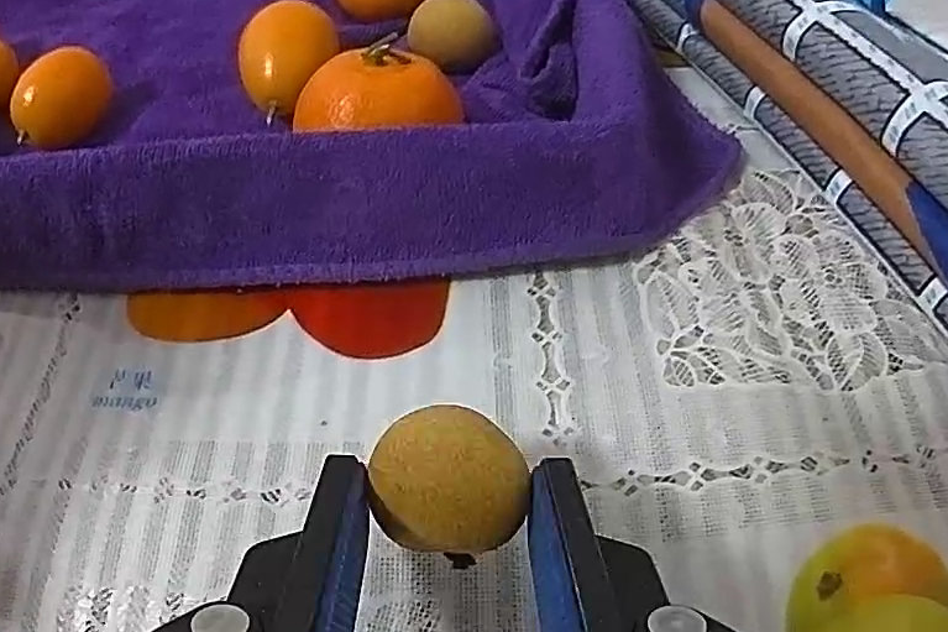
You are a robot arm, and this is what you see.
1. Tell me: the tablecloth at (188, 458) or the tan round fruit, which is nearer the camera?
tan round fruit
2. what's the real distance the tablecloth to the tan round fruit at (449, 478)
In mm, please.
70
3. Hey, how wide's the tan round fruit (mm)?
26
